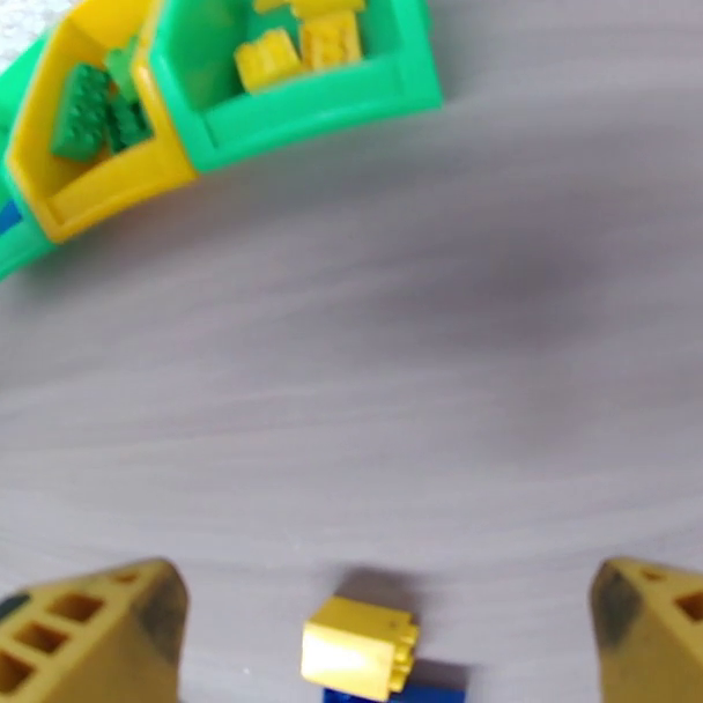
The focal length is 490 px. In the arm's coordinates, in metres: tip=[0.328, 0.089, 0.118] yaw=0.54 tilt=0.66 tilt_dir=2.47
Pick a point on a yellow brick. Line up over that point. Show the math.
Yellow brick: pixel (357, 645)
Where the gripper would land: (469, 506)
Gap right in the image: about -0.039 m
Gap up in the image: about -0.056 m
Image right, in the arm's axes = (cos(yaw), sin(yaw)) = (cos(0.54), sin(0.54)) = (0.858, 0.514)
Image up, in the arm's axes = (-sin(yaw), cos(yaw)) = (-0.514, 0.858)
Move = gap right * image right + gap up * image up = -0.039 * (0.858, 0.514) + (-0.056) * (-0.514, 0.858) = (-0.005, -0.068) m
Goal = tip + move = (0.328, 0.089) + (-0.005, -0.068) = (0.323, 0.021) m
Distance to move = sqrt((-0.005)^2 + (-0.068)^2) = 0.068 m
Lined up to begin with (within 0.02 m)? 0.068 >= 0.02, so no
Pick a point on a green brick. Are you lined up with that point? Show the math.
Green brick: pixel (78, 138)
Where the gripper would land: (469, 506)
Gap right in the image: about -0.214 m
Gap up in the image: about 0.196 m
Image right, in the arm's axes = (cos(yaw), sin(yaw)) = (cos(0.54), sin(0.54)) = (0.858, 0.514)
Image up, in the arm's axes = (-sin(yaw), cos(yaw)) = (-0.514, 0.858)
Move = gap right * image right + gap up * image up = -0.214 * (0.858, 0.514) + 0.196 * (-0.514, 0.858) = (-0.284, 0.058) m
Goal = tip + move = (0.328, 0.089) + (-0.284, 0.058) = (0.044, 0.147) m
Distance to move = sqrt((-0.284)^2 + 0.058^2) = 0.290 m
Lined up (within 0.02 m)? 0.290 >= 0.02, so no
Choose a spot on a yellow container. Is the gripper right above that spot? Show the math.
Yellow container: pixel (68, 193)
Where the gripper would land: (469, 506)
Gap right in the image: about -0.207 m
Gap up in the image: about 0.156 m
Image right, in the arm's axes = (cos(yaw), sin(yaw)) = (cos(0.54), sin(0.54)) = (0.858, 0.514)
Image up, in the arm's axes = (-sin(yaw), cos(yaw)) = (-0.514, 0.858)
Move = gap right * image right + gap up * image up = -0.207 * (0.858, 0.514) + 0.156 * (-0.514, 0.858) = (-0.258, 0.027) m
Goal = tip + move = (0.328, 0.089) + (-0.258, 0.027) = (0.070, 0.116) m
Distance to move = sqrt((-0.258)^2 + 0.027^2) = 0.259 m
Lined up (within 0.02 m)? 0.259 >= 0.02, so no
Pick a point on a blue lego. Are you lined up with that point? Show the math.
Blue lego: pixel (4, 226)
Where the gripper would land: (469, 506)
Gap right in the image: about -0.321 m
Gap up in the image: about 0.167 m
Image right, in the arm's axes = (cos(yaw), sin(yaw)) = (cos(0.54), sin(0.54)) = (0.858, 0.514)
Image up, in the arm's axes = (-sin(yaw), cos(yaw)) = (-0.514, 0.858)
Move = gap right * image right + gap up * image up = -0.321 * (0.858, 0.514) + 0.167 * (-0.514, 0.858) = (-0.361, -0.022) m
Goal = tip + move = (0.328, 0.089) + (-0.361, -0.022) = (-0.033, 0.067) m
Distance to move = sqrt((-0.361)^2 + (-0.022)^2) = 0.362 m
Lined up (within 0.02 m)? 0.362 >= 0.02, so no
